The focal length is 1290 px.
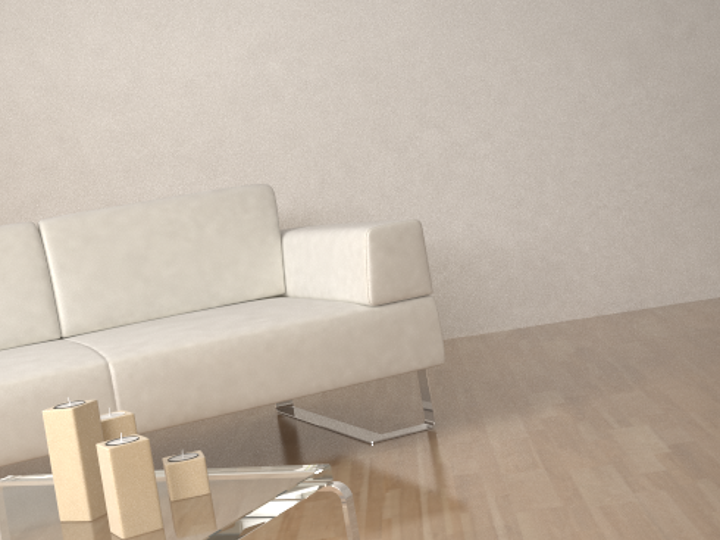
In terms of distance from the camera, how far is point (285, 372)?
3.25 m

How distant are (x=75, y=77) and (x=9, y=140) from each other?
38 centimetres

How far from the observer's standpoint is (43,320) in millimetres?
3607

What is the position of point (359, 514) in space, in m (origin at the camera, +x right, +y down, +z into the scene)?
(0.00, 0.52, 2.83)

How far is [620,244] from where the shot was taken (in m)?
5.15

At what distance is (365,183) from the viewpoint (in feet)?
16.9

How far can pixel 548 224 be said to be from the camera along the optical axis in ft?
16.9

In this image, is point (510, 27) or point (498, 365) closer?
point (498, 365)

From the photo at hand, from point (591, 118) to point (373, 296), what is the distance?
2080 millimetres

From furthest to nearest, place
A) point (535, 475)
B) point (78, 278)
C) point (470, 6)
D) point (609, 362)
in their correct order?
1. point (470, 6)
2. point (609, 362)
3. point (78, 278)
4. point (535, 475)

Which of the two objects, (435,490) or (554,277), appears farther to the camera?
(554,277)

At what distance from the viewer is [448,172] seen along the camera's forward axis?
515cm

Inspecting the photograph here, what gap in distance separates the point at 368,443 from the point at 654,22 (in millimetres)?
2405

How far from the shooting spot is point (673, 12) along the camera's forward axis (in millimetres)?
5068

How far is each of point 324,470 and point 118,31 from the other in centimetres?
335

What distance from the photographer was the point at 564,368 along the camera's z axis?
416cm

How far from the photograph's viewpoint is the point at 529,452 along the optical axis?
3.14 meters

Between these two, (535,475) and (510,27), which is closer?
(535,475)

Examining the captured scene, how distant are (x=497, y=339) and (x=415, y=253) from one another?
1.68 meters

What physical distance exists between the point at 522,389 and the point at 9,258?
5.12 ft

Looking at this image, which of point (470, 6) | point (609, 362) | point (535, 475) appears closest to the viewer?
point (535, 475)

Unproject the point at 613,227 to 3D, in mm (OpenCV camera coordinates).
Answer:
(995, -173, 5144)

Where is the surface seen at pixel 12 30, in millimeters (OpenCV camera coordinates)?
(-1423, -979, 5140)
